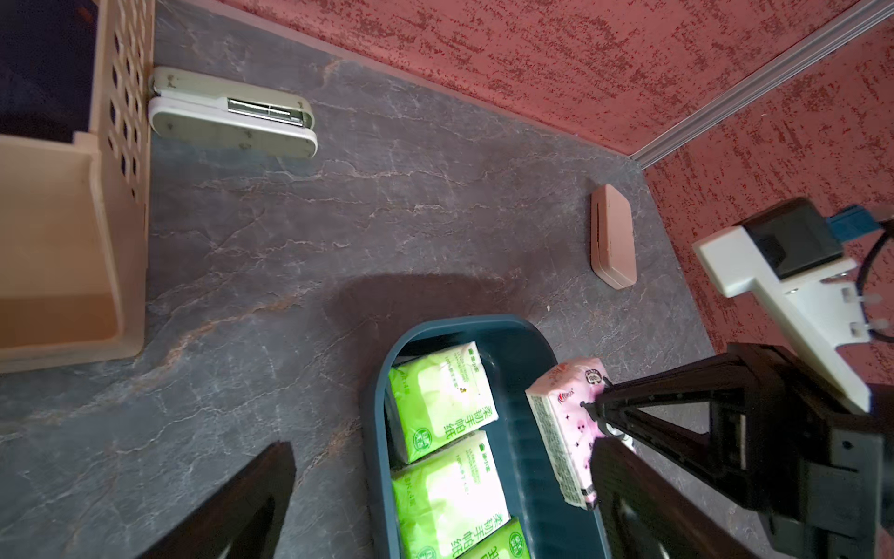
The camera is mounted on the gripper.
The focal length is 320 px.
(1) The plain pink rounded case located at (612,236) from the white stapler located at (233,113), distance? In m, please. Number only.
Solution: 0.48
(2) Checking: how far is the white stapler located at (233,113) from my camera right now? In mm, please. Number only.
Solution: 227
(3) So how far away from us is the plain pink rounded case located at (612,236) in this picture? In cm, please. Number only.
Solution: 47
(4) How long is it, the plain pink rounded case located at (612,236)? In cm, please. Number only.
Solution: 16
